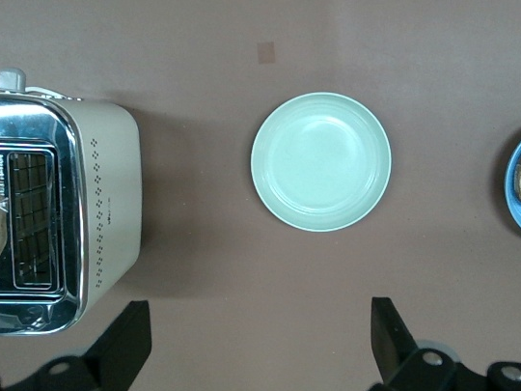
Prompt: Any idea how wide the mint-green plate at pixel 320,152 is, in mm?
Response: Approximately 201 millimetres.

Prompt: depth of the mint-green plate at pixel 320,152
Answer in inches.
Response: I'd say 21.5 inches.

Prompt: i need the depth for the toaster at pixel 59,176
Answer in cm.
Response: Somewhere near 36.6 centimetres.

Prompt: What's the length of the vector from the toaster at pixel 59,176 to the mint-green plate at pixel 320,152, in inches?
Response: roughly 13.0 inches

